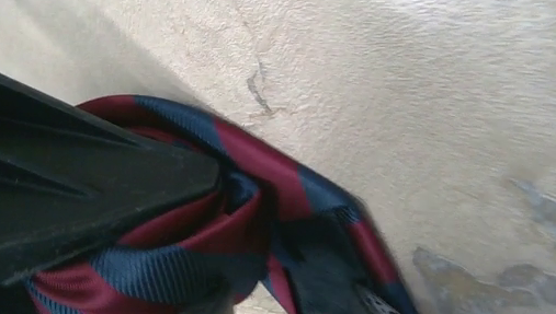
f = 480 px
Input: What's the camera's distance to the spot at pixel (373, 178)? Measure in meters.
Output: roughly 0.124 m
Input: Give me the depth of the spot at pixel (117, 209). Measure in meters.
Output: roughly 0.129 m
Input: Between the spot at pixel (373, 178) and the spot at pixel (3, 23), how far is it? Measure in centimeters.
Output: roughly 19.8 cm
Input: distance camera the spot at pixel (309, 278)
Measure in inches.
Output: roughly 6.1 in
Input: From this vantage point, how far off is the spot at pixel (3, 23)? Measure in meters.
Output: roughly 0.228 m
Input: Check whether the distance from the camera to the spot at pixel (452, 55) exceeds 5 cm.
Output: yes
